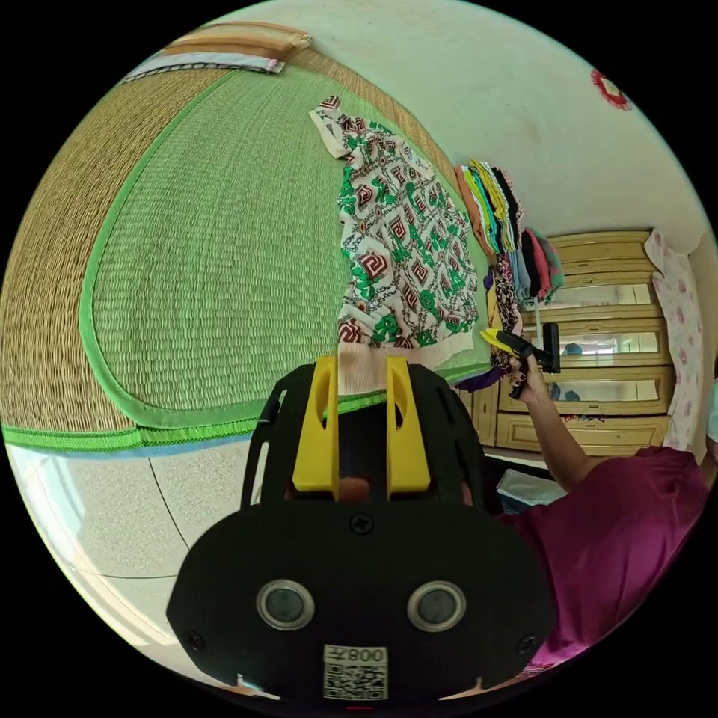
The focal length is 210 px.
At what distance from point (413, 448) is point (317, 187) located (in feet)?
1.193

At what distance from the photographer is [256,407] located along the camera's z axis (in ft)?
0.640

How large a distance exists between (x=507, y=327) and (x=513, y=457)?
177.7 centimetres

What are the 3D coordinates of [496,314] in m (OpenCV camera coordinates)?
(0.666, -0.260, 0.902)

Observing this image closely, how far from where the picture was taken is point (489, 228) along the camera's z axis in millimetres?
804

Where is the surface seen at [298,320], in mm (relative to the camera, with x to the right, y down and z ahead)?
(-75, -54, 234)

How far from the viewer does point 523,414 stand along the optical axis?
5.914 ft

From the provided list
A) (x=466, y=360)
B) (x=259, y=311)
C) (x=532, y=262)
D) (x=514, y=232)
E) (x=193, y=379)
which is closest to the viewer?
(x=193, y=379)

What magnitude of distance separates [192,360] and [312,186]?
292mm

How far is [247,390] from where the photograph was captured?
189 mm

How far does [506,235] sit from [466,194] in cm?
30.6

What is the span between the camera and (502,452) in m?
1.954

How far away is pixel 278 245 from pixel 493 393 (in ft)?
7.961

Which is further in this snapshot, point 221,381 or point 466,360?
point 466,360

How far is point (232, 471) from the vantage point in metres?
0.735

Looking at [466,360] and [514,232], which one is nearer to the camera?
[466,360]

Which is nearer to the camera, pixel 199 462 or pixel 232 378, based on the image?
pixel 232 378

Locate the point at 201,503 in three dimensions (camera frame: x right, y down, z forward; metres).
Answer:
(-0.684, 0.581, 0.615)

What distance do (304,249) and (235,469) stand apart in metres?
0.910

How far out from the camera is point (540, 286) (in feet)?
4.010

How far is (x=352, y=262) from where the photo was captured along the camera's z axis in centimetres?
28.6

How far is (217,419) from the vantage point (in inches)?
6.56

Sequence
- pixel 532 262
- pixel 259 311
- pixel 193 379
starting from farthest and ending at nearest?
1. pixel 532 262
2. pixel 259 311
3. pixel 193 379
